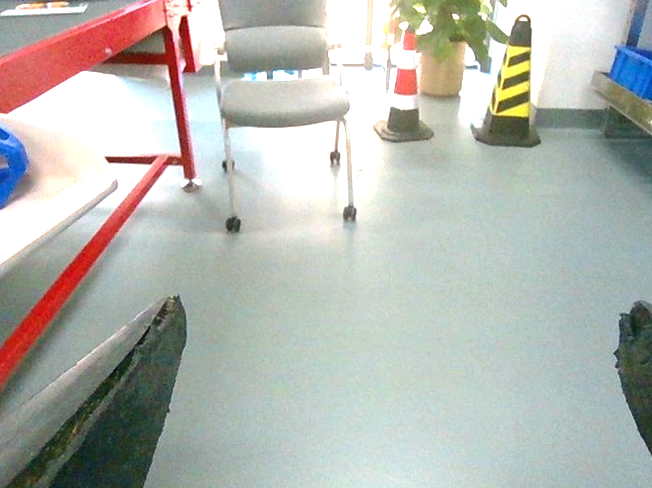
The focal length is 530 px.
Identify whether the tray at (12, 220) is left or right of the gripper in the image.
The tray at (12, 220) is positioned to the gripper's left.

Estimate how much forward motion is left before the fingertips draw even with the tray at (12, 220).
For the fingertips to be even with the tray at (12, 220), the arm must advance 16.9 cm.

